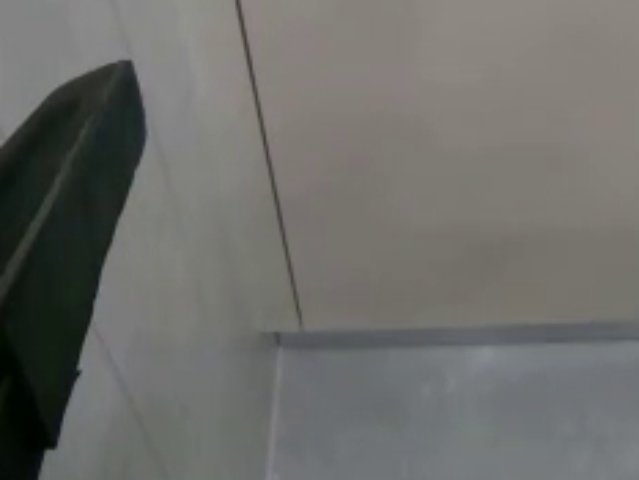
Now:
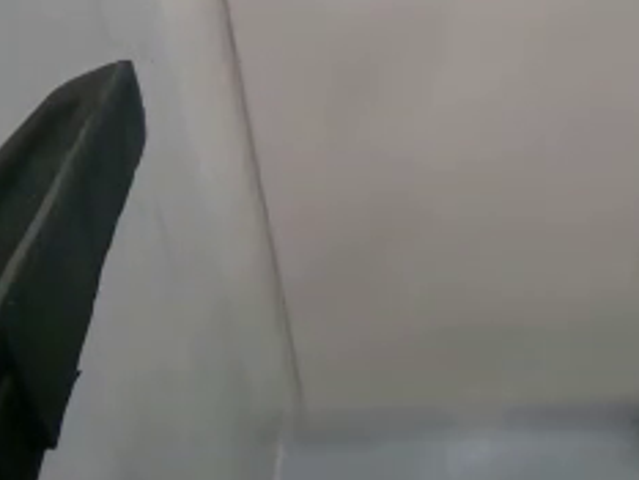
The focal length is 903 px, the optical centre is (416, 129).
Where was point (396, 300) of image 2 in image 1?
[398, 216]
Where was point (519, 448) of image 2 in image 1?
[521, 363]
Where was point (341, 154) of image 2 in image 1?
[340, 67]
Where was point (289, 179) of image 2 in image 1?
[286, 92]
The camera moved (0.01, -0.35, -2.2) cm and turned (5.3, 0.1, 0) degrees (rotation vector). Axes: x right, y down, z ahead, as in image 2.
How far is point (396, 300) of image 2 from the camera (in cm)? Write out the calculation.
In image 1: (398, 216)
Lens distortion: small
Corrected for the turn = (398, 216) rotated by (-5.3, -0.1, 0) degrees = (396, 301)
Parallax in y = 301 − 300 = 1 px, too small to triangulate
Estimated depth ≈ 67.2 cm
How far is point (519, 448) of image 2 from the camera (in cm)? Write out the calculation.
In image 1: (521, 363)
Lens distortion: small
Corrected for the turn = (521, 363) rotated by (-5.3, -0.1, 0) degrees = (522, 455)
Parallax in y = 455 − 448 = 7 px, too small to triangulate
Estimated depth ≈ 84.1 cm
